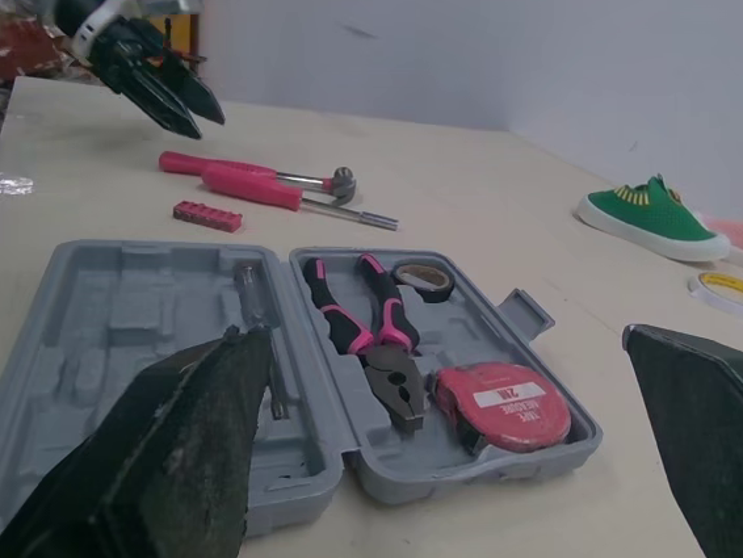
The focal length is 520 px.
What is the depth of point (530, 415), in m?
0.239
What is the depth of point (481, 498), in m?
0.219
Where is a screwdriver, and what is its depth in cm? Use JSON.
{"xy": [223, 179], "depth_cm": 42.5}
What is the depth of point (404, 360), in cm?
26.4
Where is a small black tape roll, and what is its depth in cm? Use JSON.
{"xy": [431, 281], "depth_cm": 36.7}
